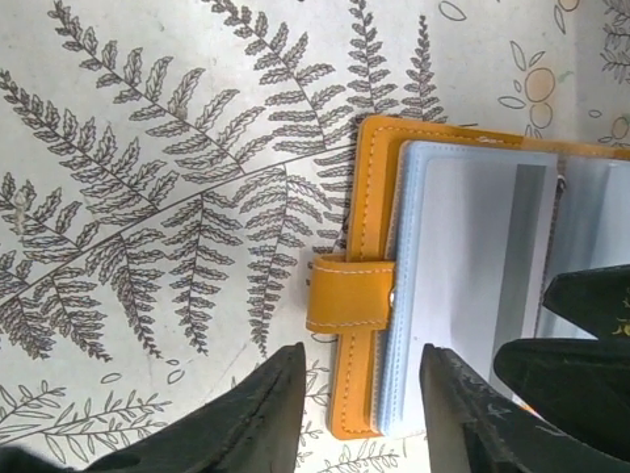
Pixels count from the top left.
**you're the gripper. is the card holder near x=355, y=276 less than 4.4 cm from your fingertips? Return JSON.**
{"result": true}

